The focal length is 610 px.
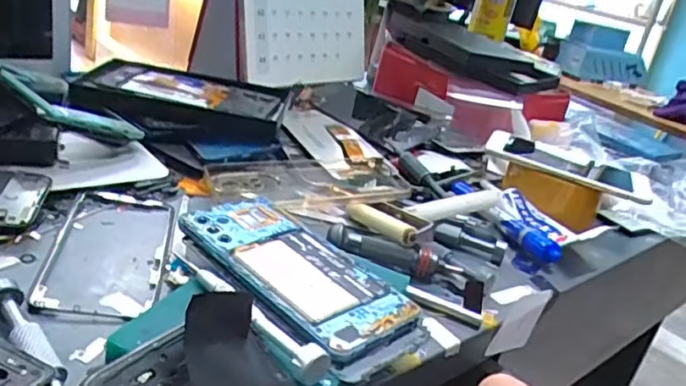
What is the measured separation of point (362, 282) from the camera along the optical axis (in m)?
0.37

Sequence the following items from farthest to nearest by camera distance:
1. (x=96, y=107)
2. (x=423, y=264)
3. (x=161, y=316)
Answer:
(x=96, y=107) > (x=423, y=264) > (x=161, y=316)

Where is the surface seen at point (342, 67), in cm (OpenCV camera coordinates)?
(-0.1, -16.2, 78.2)

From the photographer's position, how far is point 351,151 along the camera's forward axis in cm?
58.6

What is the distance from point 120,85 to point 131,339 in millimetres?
342

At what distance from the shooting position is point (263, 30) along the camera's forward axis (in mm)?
680

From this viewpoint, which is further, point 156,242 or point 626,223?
point 626,223

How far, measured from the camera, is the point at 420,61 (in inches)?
30.52

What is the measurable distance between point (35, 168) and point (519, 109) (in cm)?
50.2

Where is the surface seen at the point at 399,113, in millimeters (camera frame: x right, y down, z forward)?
(67, -95, 726)

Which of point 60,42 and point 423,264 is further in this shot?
point 60,42

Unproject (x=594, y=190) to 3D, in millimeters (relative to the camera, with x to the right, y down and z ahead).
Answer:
(233, -2, 563)

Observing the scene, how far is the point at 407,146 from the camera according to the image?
645 millimetres

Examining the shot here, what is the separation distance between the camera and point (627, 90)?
1404 mm

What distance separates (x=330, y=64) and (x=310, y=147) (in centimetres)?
20.6

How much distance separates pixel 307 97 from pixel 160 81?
0.538 feet

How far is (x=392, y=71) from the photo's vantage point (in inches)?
32.81

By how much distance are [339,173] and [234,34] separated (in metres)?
0.22

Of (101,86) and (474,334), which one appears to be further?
(101,86)

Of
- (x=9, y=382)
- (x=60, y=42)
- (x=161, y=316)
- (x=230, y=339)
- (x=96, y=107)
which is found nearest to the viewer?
(x=230, y=339)

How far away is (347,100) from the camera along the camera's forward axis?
0.76 m

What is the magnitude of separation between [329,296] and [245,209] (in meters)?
0.10

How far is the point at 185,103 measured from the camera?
0.56 meters
